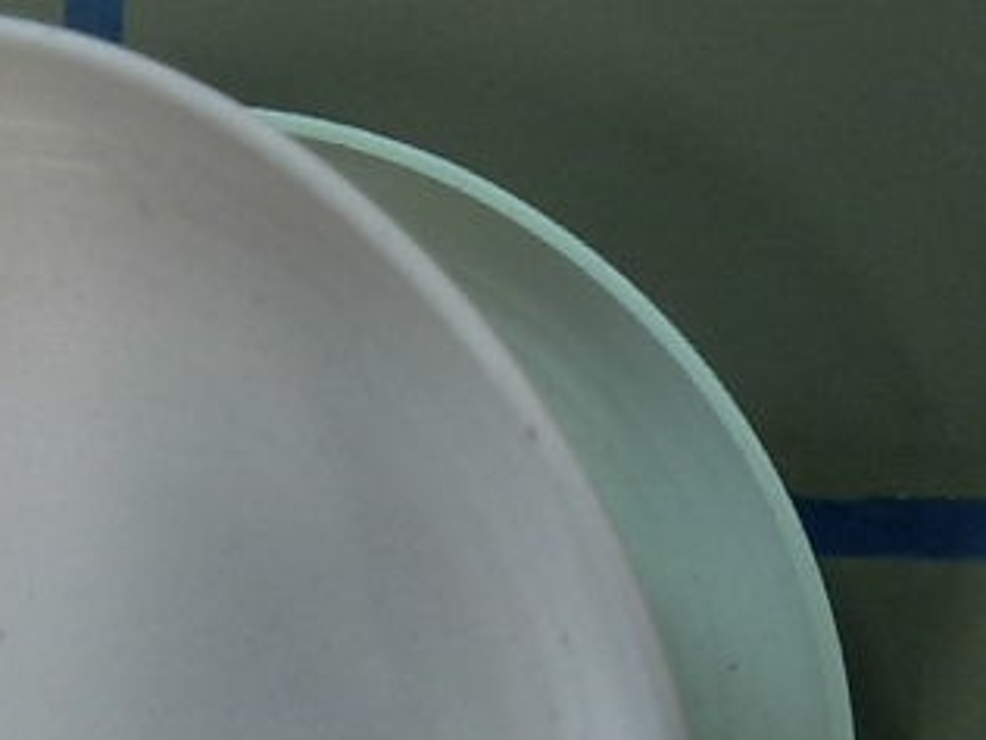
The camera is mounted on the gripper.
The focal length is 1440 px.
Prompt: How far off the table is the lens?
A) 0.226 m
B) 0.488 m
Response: A

